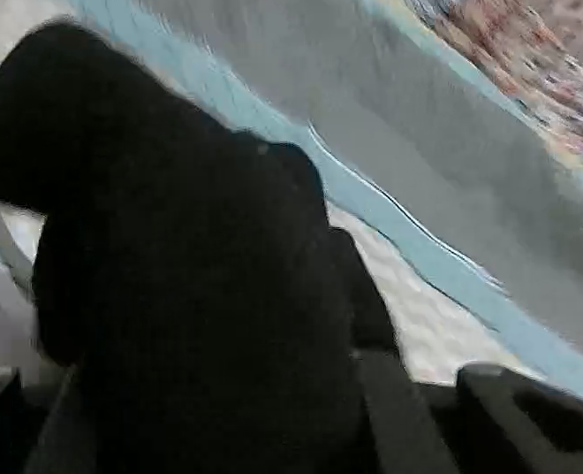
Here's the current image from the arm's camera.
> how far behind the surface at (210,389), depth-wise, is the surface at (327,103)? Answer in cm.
55.1 cm.
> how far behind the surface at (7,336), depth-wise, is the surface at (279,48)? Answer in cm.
40.4 cm.
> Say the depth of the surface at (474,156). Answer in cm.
67.6 cm.
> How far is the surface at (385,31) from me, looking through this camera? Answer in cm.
68.7 cm.
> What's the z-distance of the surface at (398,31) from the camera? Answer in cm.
69.1 cm.
